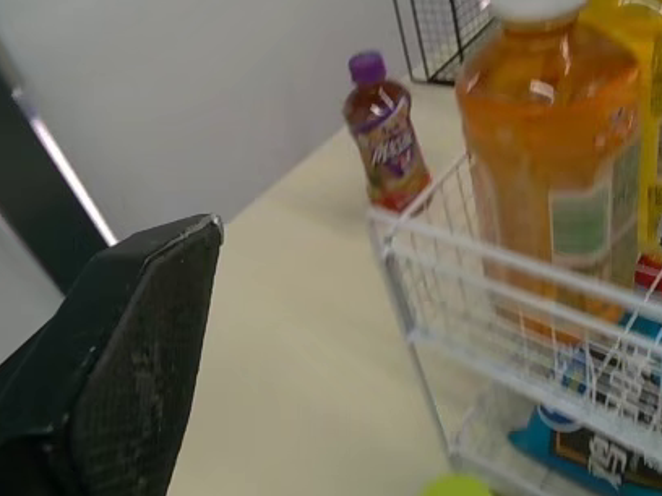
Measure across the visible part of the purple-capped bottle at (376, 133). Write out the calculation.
Actual size ≈ 5.0 cm
Edge pixels: (354, 140), (411, 123)
Apparent size = √((411 − 354)² + (140 − 123)²) = 59 px
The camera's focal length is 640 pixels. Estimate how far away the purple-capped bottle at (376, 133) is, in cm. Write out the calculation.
Distance from the camera = focal length × actual size / apparent size = 640 × 5.0 / 59 = 54.2 cm
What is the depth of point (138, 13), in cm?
69.8
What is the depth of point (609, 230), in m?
0.229
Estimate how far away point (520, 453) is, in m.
0.375
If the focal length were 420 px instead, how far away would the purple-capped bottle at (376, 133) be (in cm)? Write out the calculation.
Distance from the camera = focal length × actual size / apparent size = 420 × 5.0 / 59 = 35.6 cm
